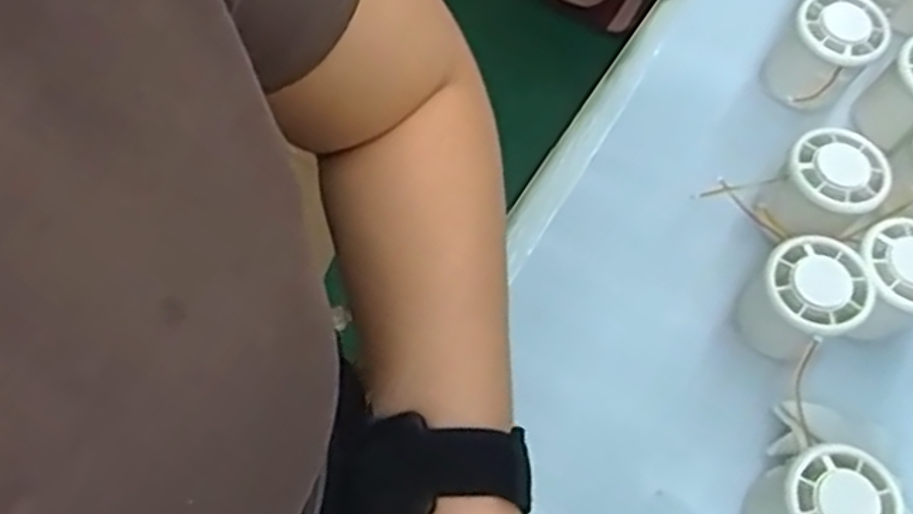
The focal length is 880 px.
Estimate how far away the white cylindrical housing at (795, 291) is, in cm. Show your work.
Opposite edges: (737, 298), (875, 298)
Physical span ≈ 7.6 cm
Span in pixels = 875 - 737 = 138 px
Depth = focal length · physical span / span in pixels = 880 · 7.6 / 138 = 48.5 cm
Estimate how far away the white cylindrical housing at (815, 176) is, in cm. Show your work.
Opposite edges: (864, 137), (787, 235)
Physical span ≈ 7.2 cm
Span in pixels = √((864 - 787)² + (235 - 137)²) = 125 px
Depth = focal length · physical span / span in pixels = 880 · 7.2 / 125 = 50.7 cm
